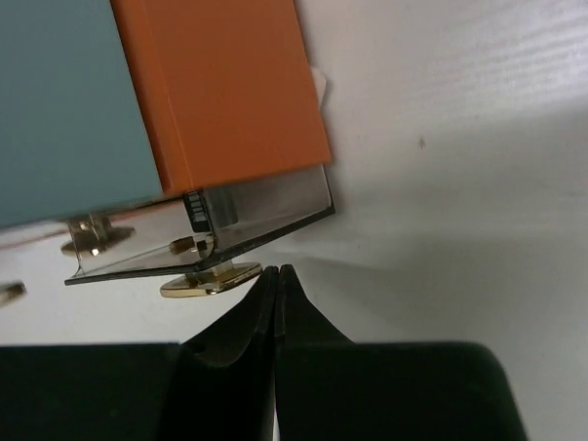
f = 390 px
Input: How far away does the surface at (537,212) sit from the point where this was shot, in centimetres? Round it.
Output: Its depth is about 11 centimetres.
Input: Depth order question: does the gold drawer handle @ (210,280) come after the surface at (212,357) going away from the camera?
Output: Yes.
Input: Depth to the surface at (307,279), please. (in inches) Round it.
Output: Looks like 7 inches.
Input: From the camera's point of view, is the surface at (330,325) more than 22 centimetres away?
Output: No.
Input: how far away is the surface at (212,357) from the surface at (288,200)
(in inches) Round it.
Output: My estimate is 3 inches.
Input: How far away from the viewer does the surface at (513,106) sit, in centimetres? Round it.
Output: Approximately 11 centimetres.
